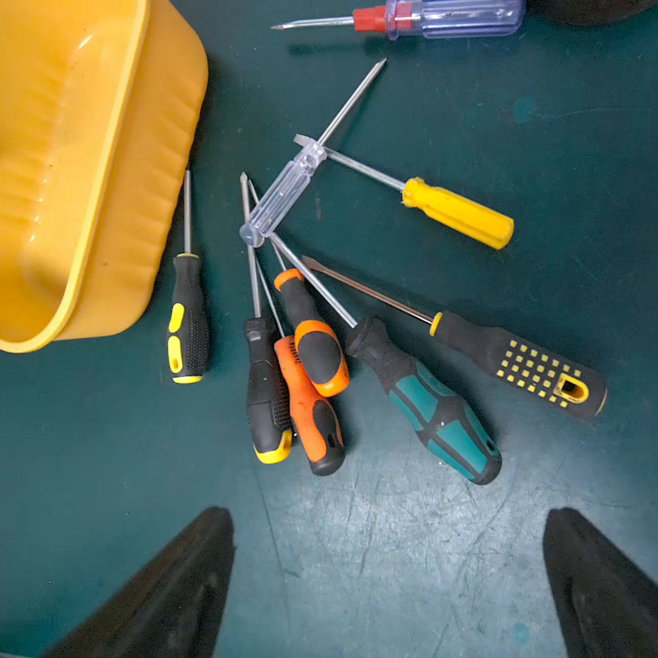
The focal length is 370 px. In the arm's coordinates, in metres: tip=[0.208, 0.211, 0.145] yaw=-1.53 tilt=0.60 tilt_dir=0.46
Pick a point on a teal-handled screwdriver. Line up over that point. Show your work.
Teal-handled screwdriver: pixel (436, 402)
Going straight down, the gripper lands at: (435, 443)
Offset right in the picture ≈ 0.001 m
Offset up in the picture ≈ 0.020 m
Picture right, in the arm's axes = (cos(yaw), sin(yaw)) = (cos(-1.53), sin(-1.53)) = (0.041, -0.999)
Picture up, in the arm's axes = (-sin(yaw), cos(yaw)) = (0.999, 0.041)
Move = offset right * picture right + offset up * picture up = 0.001 * (0.041, -0.999) + 0.020 * (0.999, 0.041) = (0.020, 0.000) m
New position = tip + move = (0.208, 0.211) + (0.020, 0.000) = (0.228, 0.211) m
Distance to move = sqrt(0.020^2 + 0.000^2) = 0.02000 m
Lined up before moving (within 0.02 m)? 0.02000 >= 0.02, so no
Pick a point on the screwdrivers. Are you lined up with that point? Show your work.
Screwdrivers: pixel (316, 356)
Going straight down, the gripper lands at: (435, 443)
Offset right in the picture ≈ -0.073 m
Offset up in the picture ≈ 0.043 m
Picture right, in the arm's axes = (cos(yaw), sin(yaw)) = (cos(-1.53), sin(-1.53)) = (0.041, -0.999)
Picture up, in the arm's axes = (-sin(yaw), cos(yaw)) = (0.999, 0.041)
Move = offset right * picture right + offset up * picture up = -0.073 * (0.041, -0.999) + 0.043 * (0.999, 0.041) = (0.040, 0.075) m
New position = tip + move = (0.208, 0.211) + (0.040, 0.075) = (0.248, 0.286) m
Distance to move = sqrt(0.040^2 + 0.075^2) = 0.085 m
Lined up (within 0.02 m)? 0.085 >= 0.02, so no
